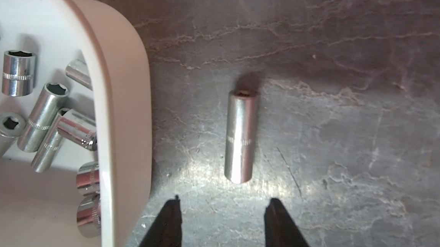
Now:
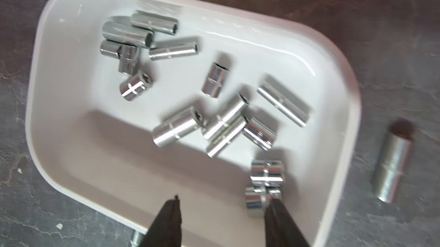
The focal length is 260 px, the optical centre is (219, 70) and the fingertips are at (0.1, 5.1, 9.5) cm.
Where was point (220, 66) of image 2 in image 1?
[20, 53]
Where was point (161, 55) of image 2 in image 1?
out of view
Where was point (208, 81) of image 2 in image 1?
[4, 76]
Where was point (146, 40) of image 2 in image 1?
out of view
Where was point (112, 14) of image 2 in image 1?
out of view
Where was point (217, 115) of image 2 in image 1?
[28, 117]
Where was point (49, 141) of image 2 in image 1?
out of view
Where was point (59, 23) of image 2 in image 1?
out of view
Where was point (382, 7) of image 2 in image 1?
out of view
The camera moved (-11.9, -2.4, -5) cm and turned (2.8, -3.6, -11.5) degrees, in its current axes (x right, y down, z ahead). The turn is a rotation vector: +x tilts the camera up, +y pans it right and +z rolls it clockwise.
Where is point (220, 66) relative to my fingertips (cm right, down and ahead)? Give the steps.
In image 1: (20, 53)
Lens distortion: small
Corrected for the turn = (20, 53) rotated by (-2.8, 3.6, 11.5) degrees = (51, 30)
Disparity in x = 51 - 220 = -169 px
Pixels from centre = 51 - 219 = -168 px
Depth = (focal length · move right - pixels from centre · move ahead) / disparity = (260 · (-11.9) - (-168) · (-5)) / (-169) = (-3094 - 840) / (-169) = -3934 / (-169) = 23.3 cm
Right of the camera = (x - centre x) · depth / focal length = (220 - 219) · 23.3 / 260 = 0.1 cm
Down from the camera = (y - centre y) · depth / focal length = (66 - 70) · 23.3 / 260 = -0.4 cm
Offset = (right, down, depth) - fingertips = (0.1, -0.4, 23.3) - (0.1, 5.1, 9.5) = (0.0, -5.5, 13.8) cm
Would closing now pinch that exact spot? no
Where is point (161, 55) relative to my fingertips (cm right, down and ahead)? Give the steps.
In image 1: out of view, so can't triangulate
Depth ≈ 24.9 cm
Right of the camera = (x - centre x) · depth / focal length = (161 - 219) · 24.9 / 260 = -5.6 cm
Down from the camera = (y - centre y) · depth / focal length = (55 - 70) · 24.9 / 260 = -1.4 cm
Offset = (right, down, depth) - fingertips = (-5.6, -1.4, 24.9) - (0.1, 5.1, 9.5) = (-5.7, -6.5, 15.4) cm
Would closing now pinch that exact spot? no
